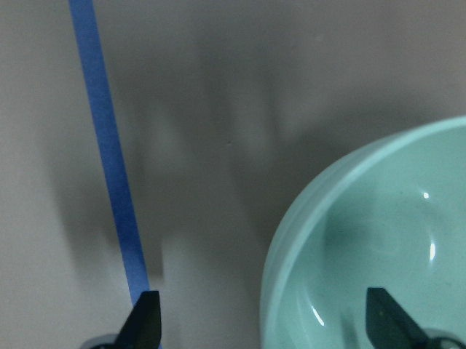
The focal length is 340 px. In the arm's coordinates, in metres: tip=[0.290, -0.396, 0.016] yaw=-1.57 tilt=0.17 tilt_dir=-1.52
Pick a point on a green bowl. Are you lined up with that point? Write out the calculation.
Green bowl: at (385, 233)
Going straight down, the gripper lands at: (253, 282)
Offset right in the picture ≈ 0.070 m
Offset up in the picture ≈ 0.023 m
Picture right, in the arm's axes = (cos(yaw), sin(yaw)) = (cos(-1.57), sin(-1.57)) = (0.001, -1.000)
Picture up, in the arm's axes = (-sin(yaw), cos(yaw)) = (1.000, 0.001)
Move = offset right · picture right + offset up · picture up = 0.070 · (0.001, -1.000) + 0.023 · (1.000, 0.001) = (0.023, -0.070) m
Goal = tip + move = (0.290, -0.396) + (0.023, -0.070) = (0.313, -0.466) m
Length of the move = √(0.023² + (-0.070)²) = 0.074 m
Lined up (within 0.02 m)? 0.074 ≥ 0.02, so no
